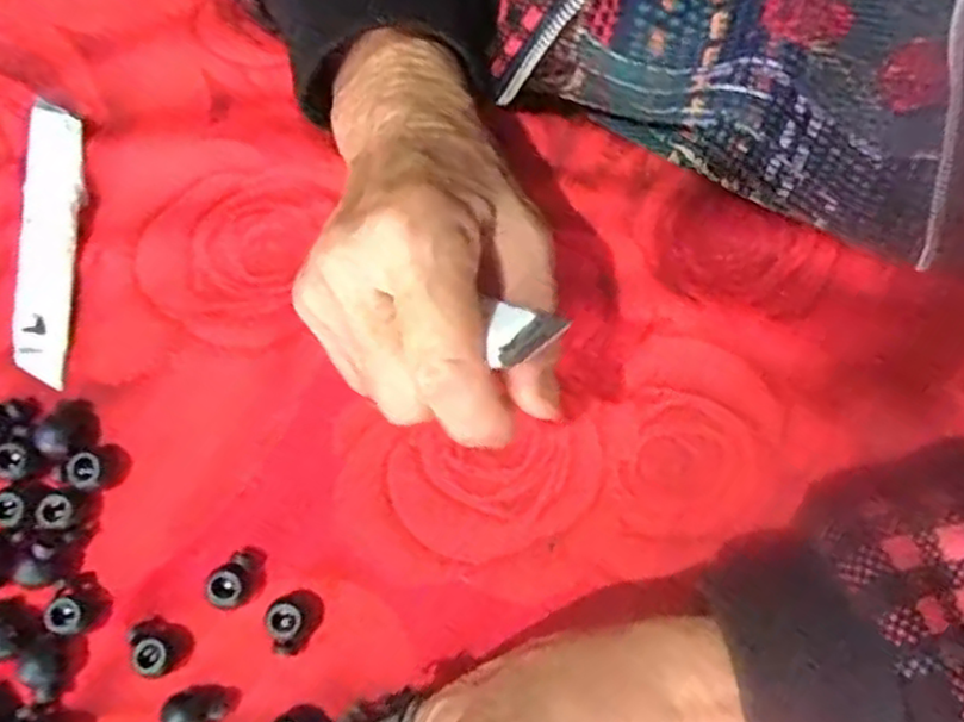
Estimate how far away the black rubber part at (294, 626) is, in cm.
28.4
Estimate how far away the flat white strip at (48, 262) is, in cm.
30.1
